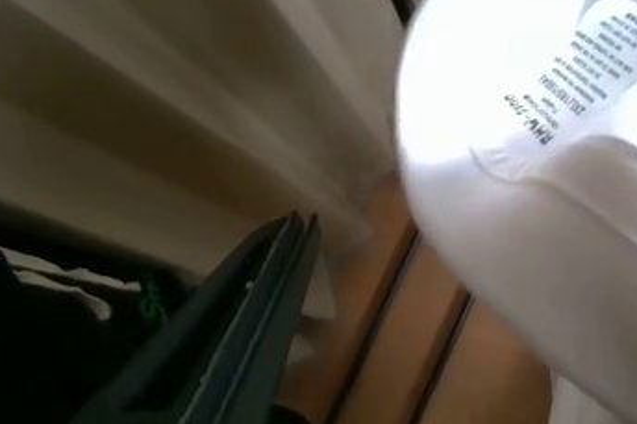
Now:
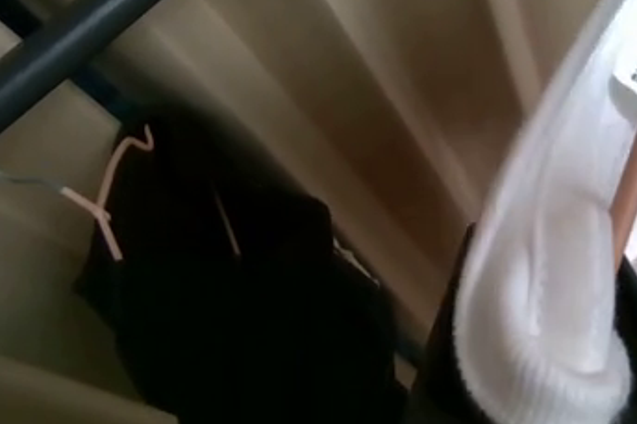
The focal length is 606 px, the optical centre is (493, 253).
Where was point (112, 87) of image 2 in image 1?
out of view
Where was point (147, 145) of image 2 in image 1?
out of view
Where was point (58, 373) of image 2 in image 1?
out of view
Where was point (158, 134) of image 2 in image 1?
out of view
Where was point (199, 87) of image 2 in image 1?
out of view
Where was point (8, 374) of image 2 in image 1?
out of view
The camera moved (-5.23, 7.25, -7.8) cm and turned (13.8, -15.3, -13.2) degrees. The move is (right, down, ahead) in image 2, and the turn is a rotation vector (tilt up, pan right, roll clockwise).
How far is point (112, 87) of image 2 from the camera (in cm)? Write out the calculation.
Match in image 1: out of view, so can't triangulate
Depth: about 46.5 cm
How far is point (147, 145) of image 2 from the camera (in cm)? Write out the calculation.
Match in image 1: out of view, so can't triangulate
Depth: about 43.9 cm
